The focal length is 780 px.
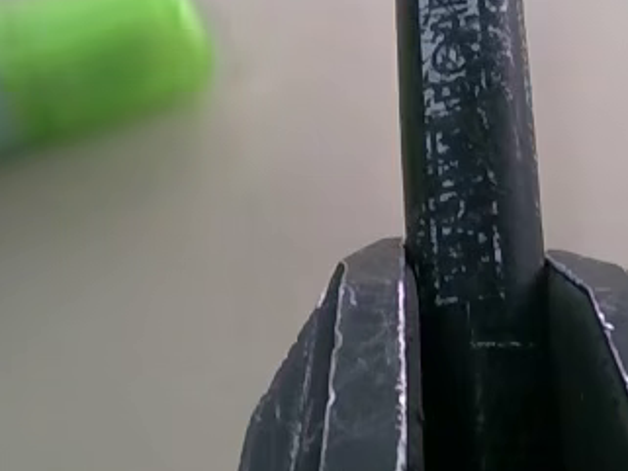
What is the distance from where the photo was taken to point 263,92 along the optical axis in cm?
13.9

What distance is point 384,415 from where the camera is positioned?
6.3cm

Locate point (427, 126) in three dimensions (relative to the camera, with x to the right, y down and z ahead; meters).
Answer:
(0.014, -0.013, 0.093)

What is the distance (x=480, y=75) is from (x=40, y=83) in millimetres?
79

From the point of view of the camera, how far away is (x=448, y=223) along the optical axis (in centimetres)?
8.8

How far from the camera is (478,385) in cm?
8.0

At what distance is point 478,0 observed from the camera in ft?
0.32

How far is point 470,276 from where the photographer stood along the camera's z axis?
0.09m

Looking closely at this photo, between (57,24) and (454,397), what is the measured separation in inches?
3.79

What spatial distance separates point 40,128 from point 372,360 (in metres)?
0.09

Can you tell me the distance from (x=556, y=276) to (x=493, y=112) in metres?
0.02

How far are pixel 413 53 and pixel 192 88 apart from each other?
0.178 ft

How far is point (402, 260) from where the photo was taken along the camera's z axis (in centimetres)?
9.0

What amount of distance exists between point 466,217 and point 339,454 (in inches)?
1.42

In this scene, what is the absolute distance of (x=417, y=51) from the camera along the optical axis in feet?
0.32

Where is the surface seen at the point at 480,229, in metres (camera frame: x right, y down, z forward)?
(0.019, -0.001, 0.086)

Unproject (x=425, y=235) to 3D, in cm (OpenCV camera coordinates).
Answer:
(1.3, 0.0, 8.9)

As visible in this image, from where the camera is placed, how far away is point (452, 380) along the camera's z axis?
81 mm
